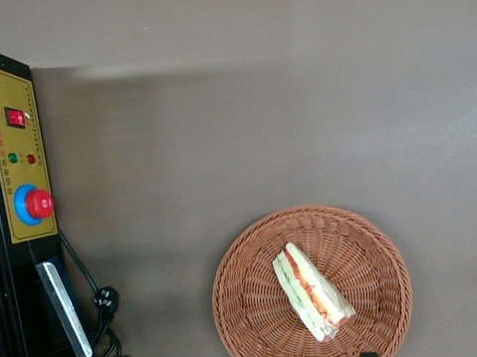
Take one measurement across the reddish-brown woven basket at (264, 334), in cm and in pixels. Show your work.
True size ≈ 28.9 cm
Opposite edges: (213, 300), (410, 300)
Apparent size = 410 − 213 = 197 px
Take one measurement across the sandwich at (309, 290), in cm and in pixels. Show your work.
True size ≈ 5.9 cm
Opposite edges: (292, 306), (325, 278)
Apparent size = √((325 − 292)² + (306 − 278)²) = 43 px
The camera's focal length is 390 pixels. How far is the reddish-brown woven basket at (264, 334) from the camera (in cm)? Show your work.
Depth = focal length × true size ÷ apparent size = 390 × 28.9 ÷ 197 = 57.2 cm
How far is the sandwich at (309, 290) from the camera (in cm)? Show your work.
Depth = focal length × true size ÷ apparent size = 390 × 5.9 ÷ 43 = 53.5 cm
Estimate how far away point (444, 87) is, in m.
0.574
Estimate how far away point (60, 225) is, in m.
0.616
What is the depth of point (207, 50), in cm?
57.5
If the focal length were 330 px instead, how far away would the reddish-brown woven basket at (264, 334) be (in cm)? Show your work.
Depth = focal length × true size ÷ apparent size = 330 × 28.9 ÷ 197 = 48.4 cm
